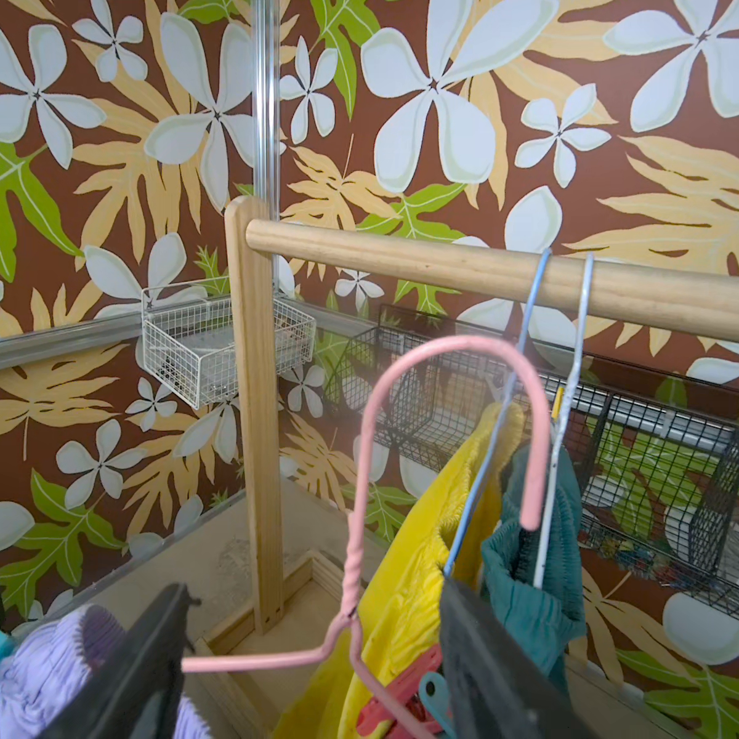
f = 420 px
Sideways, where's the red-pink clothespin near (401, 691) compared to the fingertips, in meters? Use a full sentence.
The lateral shift required before the jaws line up with the red-pink clothespin near (401, 691) is 0.040 m right.
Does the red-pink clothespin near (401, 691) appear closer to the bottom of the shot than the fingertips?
Yes.
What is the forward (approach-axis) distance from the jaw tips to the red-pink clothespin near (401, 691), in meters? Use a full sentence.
Looking down the gripper's axis, the fingertips are behind the red-pink clothespin near (401, 691) by 0.045 m.
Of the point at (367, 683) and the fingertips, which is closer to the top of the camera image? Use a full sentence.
The fingertips are closer to the top edge than the point at (367, 683).
